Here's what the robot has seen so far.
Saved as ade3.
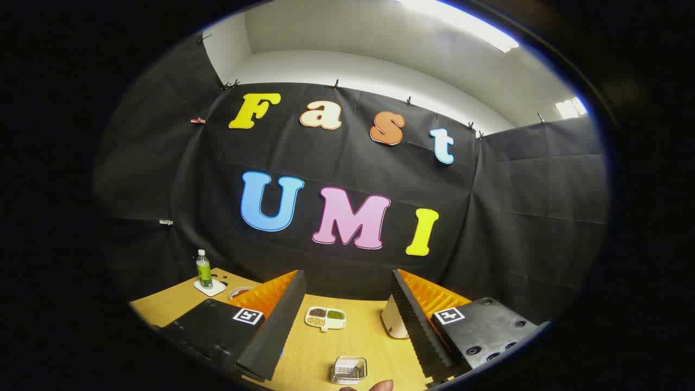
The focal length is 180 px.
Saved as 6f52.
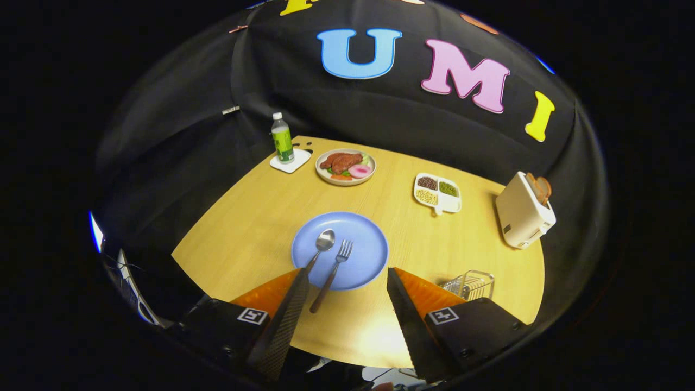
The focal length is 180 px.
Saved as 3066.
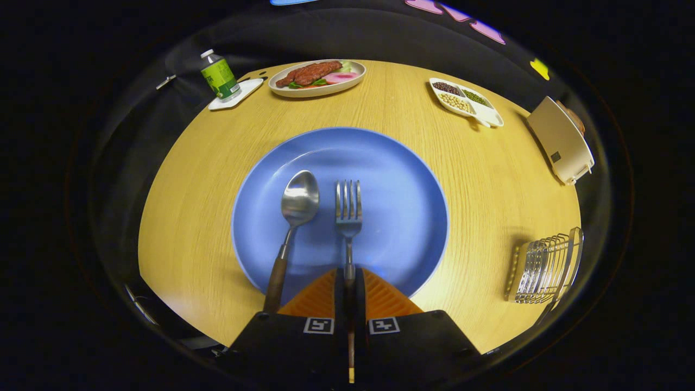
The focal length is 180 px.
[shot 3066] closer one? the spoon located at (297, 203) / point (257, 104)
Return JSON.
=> {"result": "spoon located at (297, 203)"}
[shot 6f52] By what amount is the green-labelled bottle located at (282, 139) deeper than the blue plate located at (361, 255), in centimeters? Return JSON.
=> {"result_cm": 18.1}
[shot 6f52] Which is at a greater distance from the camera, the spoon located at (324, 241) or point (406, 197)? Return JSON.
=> {"result": "point (406, 197)"}
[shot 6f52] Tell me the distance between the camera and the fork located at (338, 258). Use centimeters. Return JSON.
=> {"result_cm": 35.0}
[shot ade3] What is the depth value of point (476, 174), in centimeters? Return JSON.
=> {"result_cm": 93.4}
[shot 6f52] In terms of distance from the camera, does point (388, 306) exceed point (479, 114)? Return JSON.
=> {"result": false}
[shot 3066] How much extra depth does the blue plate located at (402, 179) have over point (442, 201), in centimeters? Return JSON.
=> {"result_cm": 2.8}
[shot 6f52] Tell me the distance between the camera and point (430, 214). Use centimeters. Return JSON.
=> {"result_cm": 46.2}
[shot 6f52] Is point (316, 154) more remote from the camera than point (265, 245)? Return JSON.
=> {"result": true}
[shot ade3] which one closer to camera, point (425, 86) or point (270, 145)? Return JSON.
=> {"result": "point (270, 145)"}
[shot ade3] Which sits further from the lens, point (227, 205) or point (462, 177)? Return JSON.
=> {"result": "point (462, 177)"}
